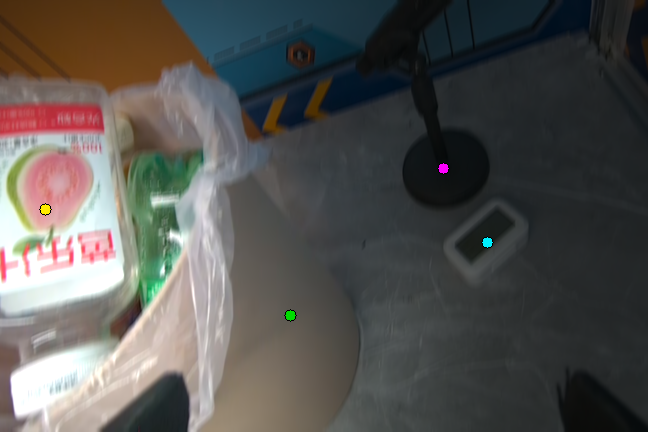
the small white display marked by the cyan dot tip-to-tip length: 0.09m
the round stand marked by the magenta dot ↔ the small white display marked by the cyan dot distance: 0.12m
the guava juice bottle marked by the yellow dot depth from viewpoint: 0.18m
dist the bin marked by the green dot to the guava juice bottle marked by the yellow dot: 0.17m
